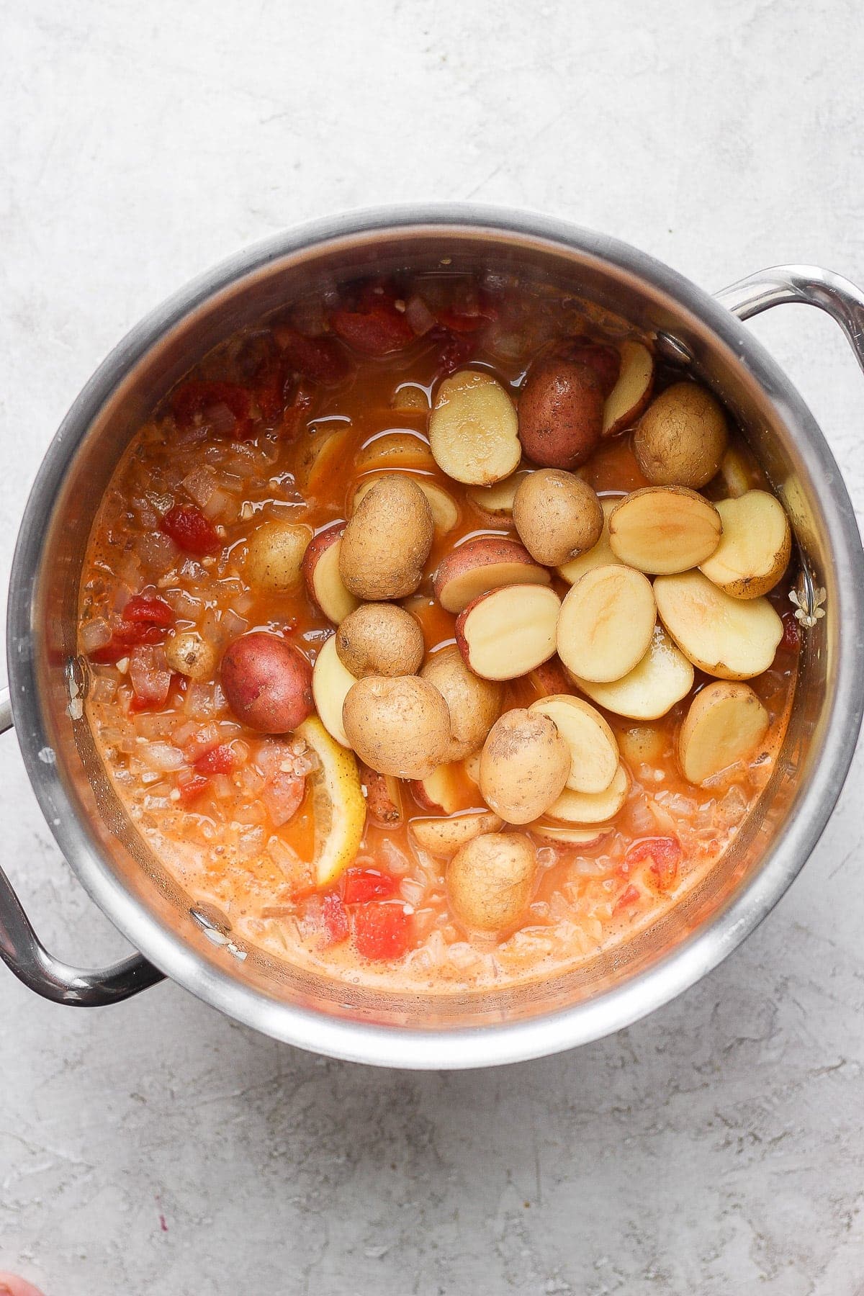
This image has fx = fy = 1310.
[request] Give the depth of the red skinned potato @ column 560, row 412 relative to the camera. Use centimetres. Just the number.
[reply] 44.9
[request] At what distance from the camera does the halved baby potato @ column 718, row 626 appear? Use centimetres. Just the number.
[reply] 45.6
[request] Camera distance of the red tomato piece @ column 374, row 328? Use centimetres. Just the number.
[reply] 45.5
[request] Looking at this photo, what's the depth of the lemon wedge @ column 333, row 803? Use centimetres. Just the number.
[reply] 46.5
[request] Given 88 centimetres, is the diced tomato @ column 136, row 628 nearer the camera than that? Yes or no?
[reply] Yes.
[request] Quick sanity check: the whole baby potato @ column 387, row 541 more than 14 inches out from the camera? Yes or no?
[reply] Yes.
